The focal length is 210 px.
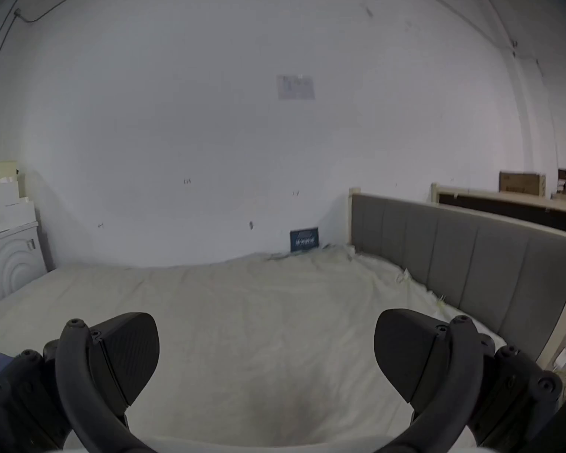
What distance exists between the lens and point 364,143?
4.005ft

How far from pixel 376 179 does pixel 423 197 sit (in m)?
0.503

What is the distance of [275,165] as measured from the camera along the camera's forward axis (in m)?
1.151

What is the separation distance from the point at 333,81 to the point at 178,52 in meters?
0.998

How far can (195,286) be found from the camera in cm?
83.4

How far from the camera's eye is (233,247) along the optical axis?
119.8 cm

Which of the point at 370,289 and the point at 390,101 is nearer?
the point at 370,289

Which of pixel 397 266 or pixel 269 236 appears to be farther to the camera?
pixel 269 236

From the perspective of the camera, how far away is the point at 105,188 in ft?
3.192

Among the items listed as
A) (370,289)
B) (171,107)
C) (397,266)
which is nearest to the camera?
(370,289)

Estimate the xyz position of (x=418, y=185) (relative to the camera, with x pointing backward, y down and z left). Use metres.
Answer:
(-1.373, -0.289, -1.035)

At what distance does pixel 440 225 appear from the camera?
1.811 ft

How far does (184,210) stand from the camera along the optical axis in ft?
3.618

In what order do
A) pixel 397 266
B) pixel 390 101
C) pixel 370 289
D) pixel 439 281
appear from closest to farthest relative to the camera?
pixel 439 281
pixel 370 289
pixel 397 266
pixel 390 101

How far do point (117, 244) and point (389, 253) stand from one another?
4.945 ft

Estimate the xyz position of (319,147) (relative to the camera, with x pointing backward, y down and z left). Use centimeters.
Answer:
(-117.4, -46.4, -21.8)

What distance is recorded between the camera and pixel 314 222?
4.143 ft

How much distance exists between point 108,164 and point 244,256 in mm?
1026

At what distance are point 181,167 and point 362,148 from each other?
3.621 feet

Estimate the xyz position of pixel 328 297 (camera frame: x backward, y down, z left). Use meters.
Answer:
(-0.703, 0.247, -0.159)

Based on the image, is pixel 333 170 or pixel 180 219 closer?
pixel 180 219

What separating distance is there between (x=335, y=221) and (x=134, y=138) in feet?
4.349

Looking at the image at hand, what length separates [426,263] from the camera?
2.014 ft
